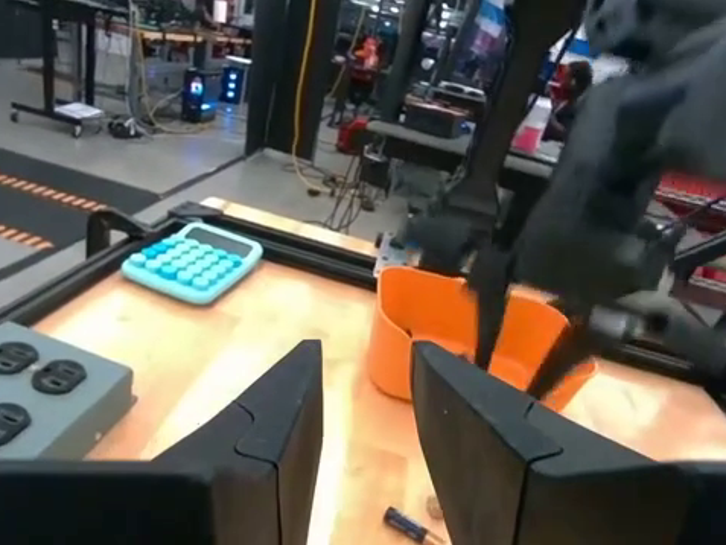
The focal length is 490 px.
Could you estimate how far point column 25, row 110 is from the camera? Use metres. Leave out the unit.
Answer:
3.82
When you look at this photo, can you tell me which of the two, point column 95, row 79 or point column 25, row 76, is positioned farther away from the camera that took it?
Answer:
point column 25, row 76
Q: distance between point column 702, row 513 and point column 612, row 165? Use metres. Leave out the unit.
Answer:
0.26
